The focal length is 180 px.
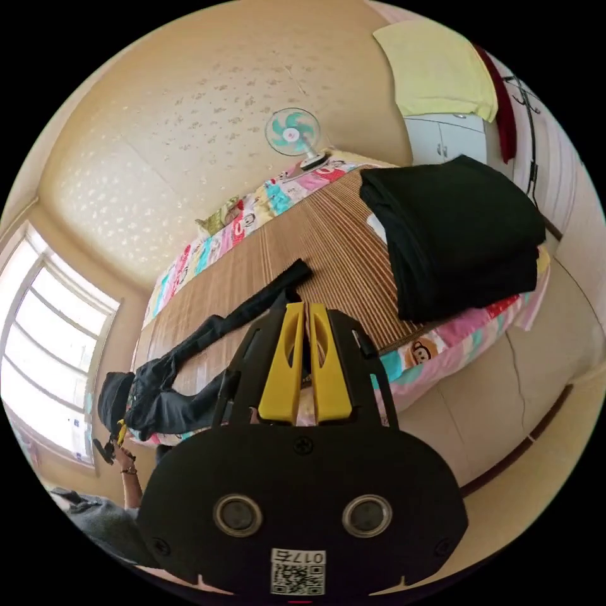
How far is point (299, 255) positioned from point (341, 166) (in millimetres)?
631

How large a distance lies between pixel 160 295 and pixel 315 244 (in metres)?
1.366

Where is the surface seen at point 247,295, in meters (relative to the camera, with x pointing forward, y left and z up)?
(0.547, 0.178, 0.045)

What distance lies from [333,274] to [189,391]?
562 millimetres

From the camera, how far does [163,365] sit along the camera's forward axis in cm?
56.8

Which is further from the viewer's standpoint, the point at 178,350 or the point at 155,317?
the point at 155,317

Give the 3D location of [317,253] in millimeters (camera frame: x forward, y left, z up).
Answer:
(482, -38, 156)

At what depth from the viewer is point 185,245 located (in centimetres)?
134.1

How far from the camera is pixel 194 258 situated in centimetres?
109.1

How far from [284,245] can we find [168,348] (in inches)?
27.46

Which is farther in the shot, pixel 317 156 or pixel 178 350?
pixel 317 156

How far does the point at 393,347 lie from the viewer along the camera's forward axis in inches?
10.63

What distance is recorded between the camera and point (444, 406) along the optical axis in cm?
52.8

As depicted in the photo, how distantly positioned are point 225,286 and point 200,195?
1.021 m

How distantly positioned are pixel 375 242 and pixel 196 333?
620 mm

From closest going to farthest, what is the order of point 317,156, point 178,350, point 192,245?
point 178,350 < point 317,156 < point 192,245

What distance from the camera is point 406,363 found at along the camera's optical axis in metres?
0.247

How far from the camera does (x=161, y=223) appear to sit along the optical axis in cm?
111.8

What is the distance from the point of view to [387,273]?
341 mm

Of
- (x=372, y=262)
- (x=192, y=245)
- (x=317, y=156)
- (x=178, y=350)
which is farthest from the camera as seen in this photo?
(x=192, y=245)

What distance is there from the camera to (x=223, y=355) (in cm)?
46.4

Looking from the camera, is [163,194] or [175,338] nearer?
[175,338]

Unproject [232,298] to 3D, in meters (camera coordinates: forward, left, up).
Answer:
(0.583, 0.246, 0.036)
